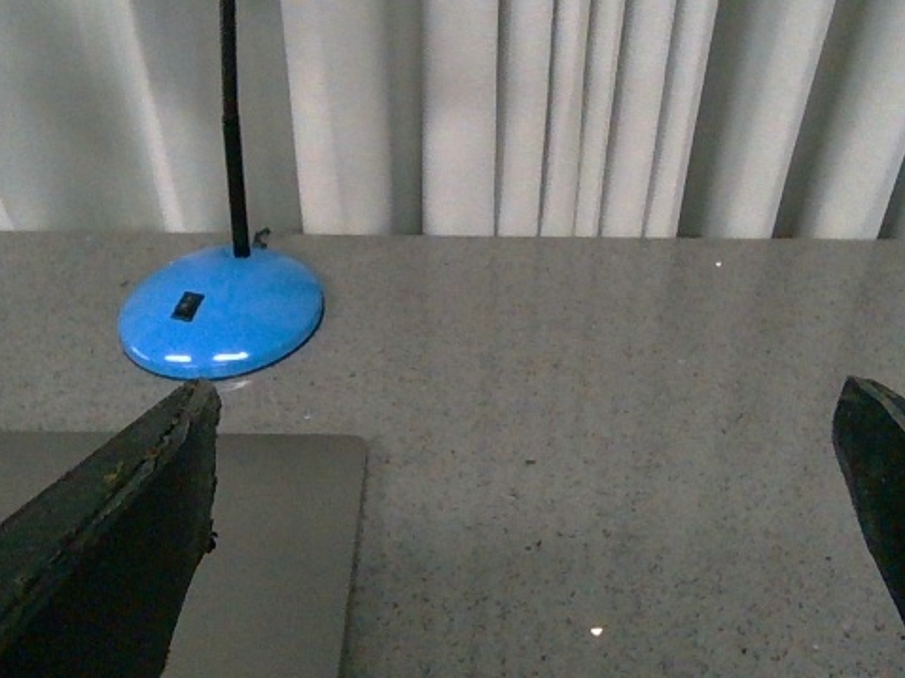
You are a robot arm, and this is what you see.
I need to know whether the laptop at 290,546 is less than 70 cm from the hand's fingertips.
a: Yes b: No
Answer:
a
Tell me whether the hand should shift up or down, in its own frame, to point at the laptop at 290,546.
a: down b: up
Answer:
a
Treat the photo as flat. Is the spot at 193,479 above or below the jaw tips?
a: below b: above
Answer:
a
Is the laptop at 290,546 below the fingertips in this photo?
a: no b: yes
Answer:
b
